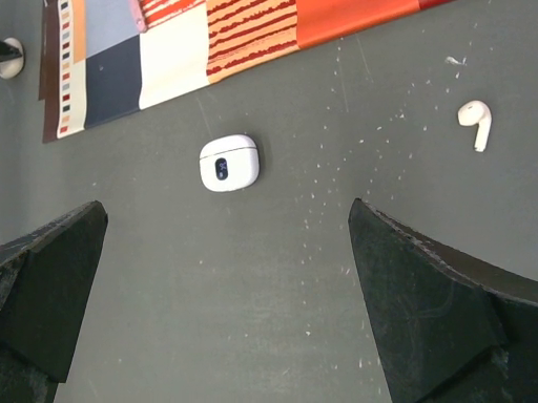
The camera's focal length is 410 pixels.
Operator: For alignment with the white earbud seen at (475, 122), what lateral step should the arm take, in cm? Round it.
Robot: right 15
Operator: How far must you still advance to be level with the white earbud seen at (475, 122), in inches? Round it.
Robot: 4
